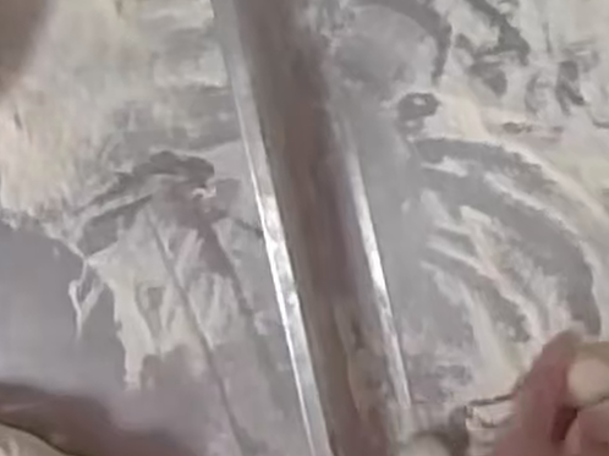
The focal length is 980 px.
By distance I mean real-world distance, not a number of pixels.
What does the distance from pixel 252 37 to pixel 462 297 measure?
0.168 meters

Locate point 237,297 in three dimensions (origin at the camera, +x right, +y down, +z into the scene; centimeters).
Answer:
(-3.6, 3.7, 52.1)

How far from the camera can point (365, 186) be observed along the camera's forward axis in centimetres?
49.2

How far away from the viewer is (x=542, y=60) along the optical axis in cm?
48.6

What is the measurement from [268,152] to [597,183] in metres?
0.168

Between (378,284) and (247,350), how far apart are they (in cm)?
7.9

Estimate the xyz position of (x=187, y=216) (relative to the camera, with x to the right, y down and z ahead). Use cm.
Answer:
(-6.3, -0.6, 52.1)

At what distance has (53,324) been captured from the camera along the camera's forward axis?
0.522 metres

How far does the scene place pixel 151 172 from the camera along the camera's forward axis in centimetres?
52.3

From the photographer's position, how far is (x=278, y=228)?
17.61 inches

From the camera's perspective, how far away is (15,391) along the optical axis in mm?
526

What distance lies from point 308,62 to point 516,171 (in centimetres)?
11.6

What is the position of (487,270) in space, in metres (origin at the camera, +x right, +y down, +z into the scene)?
(0.091, 0.021, 0.498)

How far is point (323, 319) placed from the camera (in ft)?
1.577

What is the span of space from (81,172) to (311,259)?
14.4 centimetres

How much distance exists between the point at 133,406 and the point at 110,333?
0.041 metres

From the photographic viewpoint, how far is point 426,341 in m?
0.502

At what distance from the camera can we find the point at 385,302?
1.641 ft
